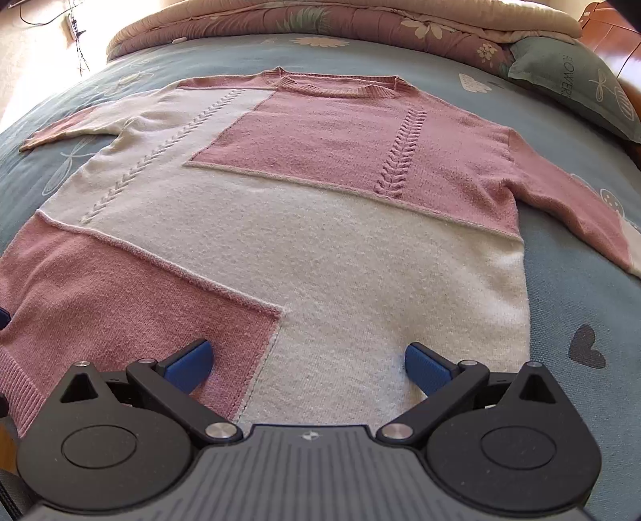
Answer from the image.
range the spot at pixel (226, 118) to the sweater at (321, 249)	22.4 centimetres
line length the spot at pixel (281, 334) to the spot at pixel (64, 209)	25.8 centimetres
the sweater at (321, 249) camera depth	18.1 centimetres
